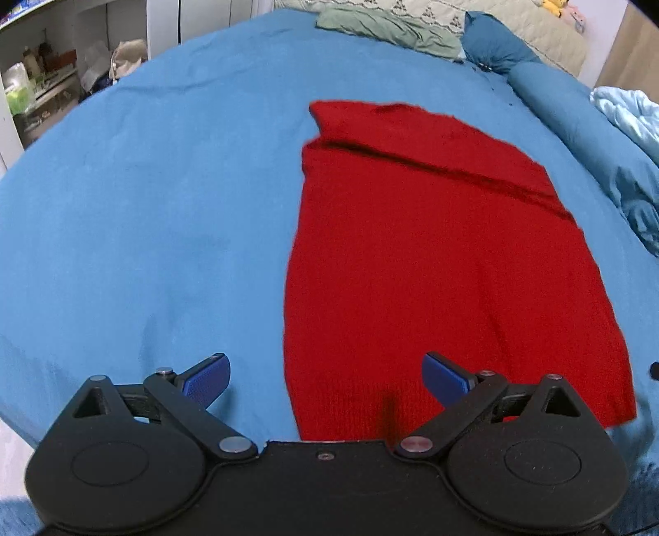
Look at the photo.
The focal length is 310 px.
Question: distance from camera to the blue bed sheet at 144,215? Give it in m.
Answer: 0.250 metres

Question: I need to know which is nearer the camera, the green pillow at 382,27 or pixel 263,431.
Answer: pixel 263,431

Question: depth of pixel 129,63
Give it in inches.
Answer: 25.8 inches

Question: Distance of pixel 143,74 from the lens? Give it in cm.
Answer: 42.9 centimetres

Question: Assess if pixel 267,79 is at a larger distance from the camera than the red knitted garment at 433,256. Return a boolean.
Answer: true

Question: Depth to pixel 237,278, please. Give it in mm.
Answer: 233 millimetres

